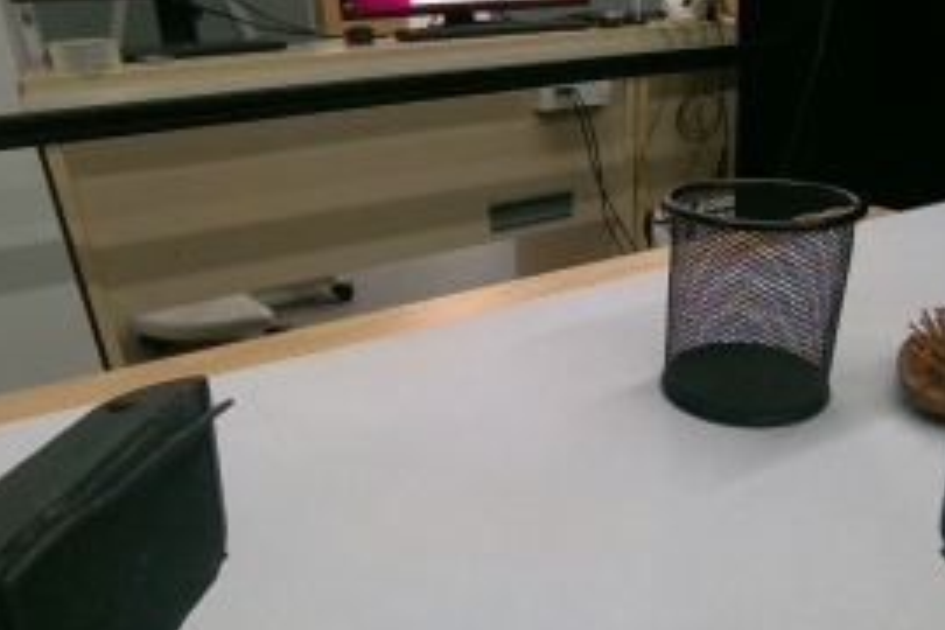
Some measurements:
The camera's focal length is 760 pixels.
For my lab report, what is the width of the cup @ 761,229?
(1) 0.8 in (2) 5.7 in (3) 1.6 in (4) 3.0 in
(4)
